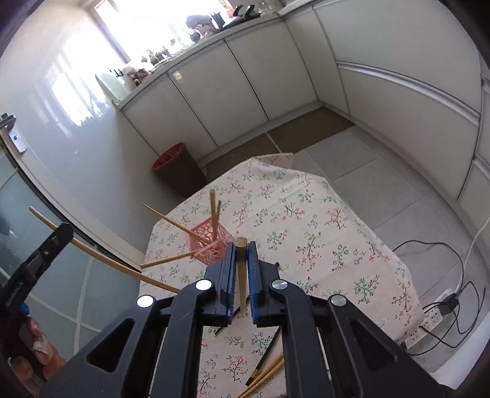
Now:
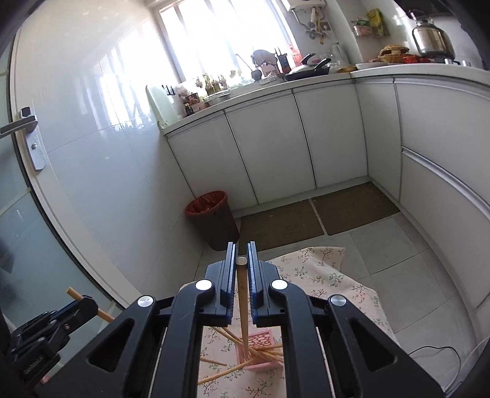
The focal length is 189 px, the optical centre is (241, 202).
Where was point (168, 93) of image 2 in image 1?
[117, 75]
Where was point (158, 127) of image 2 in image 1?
[113, 105]
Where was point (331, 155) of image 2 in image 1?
[275, 87]
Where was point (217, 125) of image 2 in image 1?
[164, 87]
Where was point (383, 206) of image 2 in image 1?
[338, 123]
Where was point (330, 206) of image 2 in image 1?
[286, 133]
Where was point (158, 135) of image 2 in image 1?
[114, 112]
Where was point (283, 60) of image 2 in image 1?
[218, 18]
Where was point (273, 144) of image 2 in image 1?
[218, 90]
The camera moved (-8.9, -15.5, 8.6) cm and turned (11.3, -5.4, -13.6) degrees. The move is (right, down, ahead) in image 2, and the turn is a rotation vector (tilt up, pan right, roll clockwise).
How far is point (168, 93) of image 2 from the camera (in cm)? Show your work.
Match in image 1: (117, 75)
Lens distortion: too large to triangulate
Depth: about 118.6 cm
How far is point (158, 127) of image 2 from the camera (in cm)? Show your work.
Match in image 1: (113, 105)
Lens distortion: too large to triangulate
Depth: about 100.4 cm
